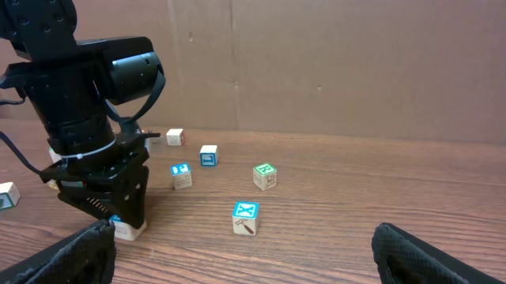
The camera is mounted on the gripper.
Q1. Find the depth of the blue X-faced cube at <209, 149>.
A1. 49.3 cm

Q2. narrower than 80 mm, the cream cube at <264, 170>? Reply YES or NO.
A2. YES

